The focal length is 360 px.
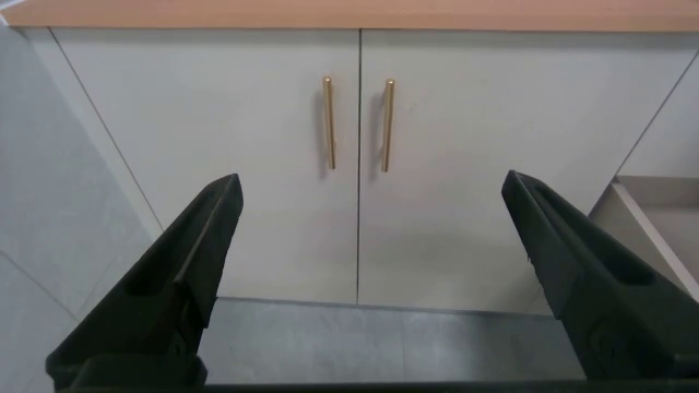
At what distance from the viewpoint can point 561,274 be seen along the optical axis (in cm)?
9.1

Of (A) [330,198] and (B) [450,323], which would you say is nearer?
(A) [330,198]

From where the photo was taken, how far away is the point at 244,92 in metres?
0.47

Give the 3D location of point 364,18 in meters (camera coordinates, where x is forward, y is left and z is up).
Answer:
(0.389, -0.019, 0.203)

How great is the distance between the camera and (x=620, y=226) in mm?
554

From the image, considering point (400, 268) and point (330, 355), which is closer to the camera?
point (400, 268)

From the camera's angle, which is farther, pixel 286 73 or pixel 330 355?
pixel 330 355

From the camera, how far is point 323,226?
66.1cm

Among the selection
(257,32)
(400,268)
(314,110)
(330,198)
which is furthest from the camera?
(400,268)

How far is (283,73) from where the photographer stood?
45.2cm

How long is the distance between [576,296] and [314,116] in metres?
0.45

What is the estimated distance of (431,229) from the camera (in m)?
0.65

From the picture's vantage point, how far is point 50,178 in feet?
1.61

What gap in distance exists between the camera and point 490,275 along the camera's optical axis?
0.74 meters

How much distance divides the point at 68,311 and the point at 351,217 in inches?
18.55

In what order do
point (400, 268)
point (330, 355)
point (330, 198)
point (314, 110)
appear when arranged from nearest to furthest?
point (314, 110)
point (330, 198)
point (400, 268)
point (330, 355)

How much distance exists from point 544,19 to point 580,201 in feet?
1.11

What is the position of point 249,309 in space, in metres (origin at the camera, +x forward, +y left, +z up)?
(0.939, 0.262, -0.294)

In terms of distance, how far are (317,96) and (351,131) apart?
71 mm

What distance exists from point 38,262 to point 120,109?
241 mm

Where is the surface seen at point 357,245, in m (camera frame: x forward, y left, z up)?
(0.695, -0.020, -0.089)

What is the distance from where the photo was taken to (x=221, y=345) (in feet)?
2.89

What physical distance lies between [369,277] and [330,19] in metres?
0.54
